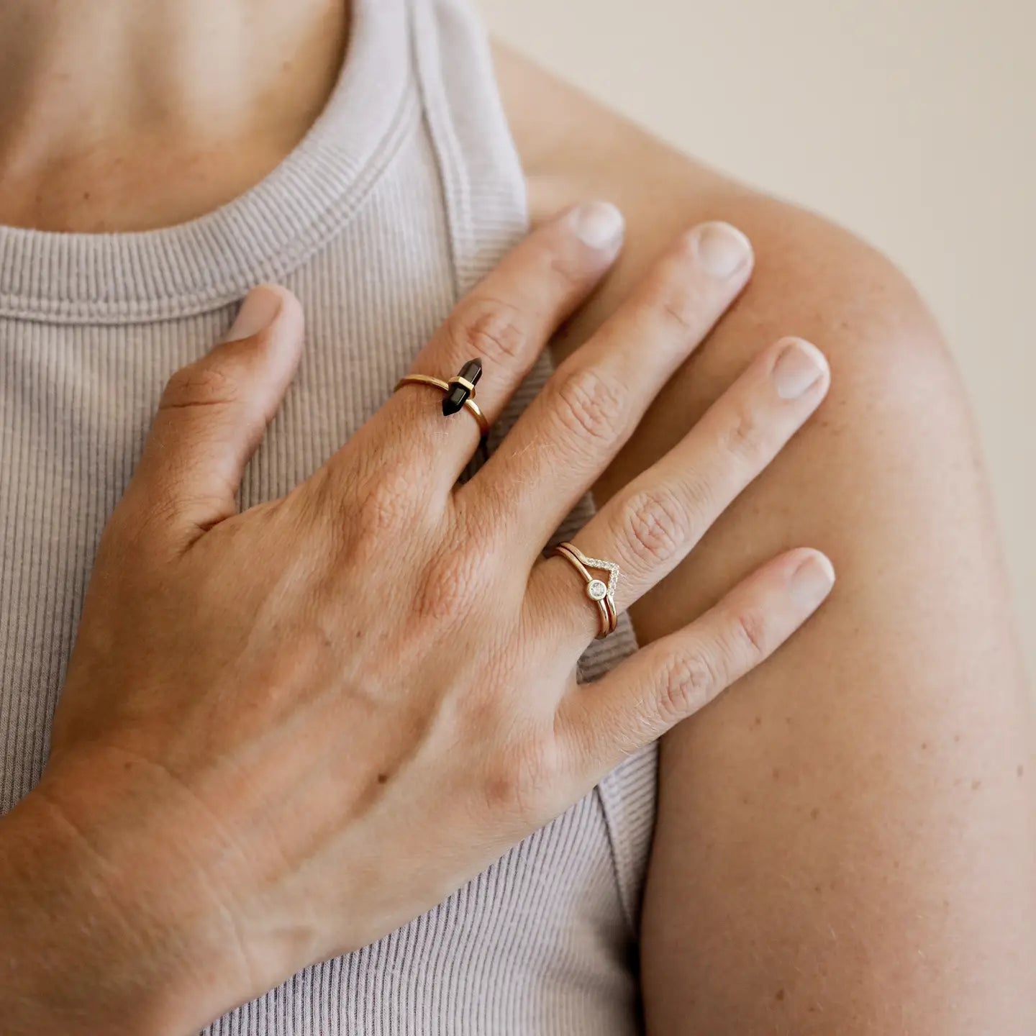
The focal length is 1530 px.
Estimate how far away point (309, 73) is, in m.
0.376
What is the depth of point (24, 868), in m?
0.277
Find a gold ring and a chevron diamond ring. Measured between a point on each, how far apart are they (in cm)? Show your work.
Gold ring: at (447, 388), depth ≈ 30.5 cm
Chevron diamond ring: at (595, 583), depth ≈ 29.8 cm
Offset in the image plane ≈ 4.8 cm
Depth offset = 30.5 - 29.8 = 0.7 cm
Distance = √(offset in the image plane² + depth offset²) = √(4.8² + 0.7²) = 4.9 cm
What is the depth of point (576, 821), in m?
0.314
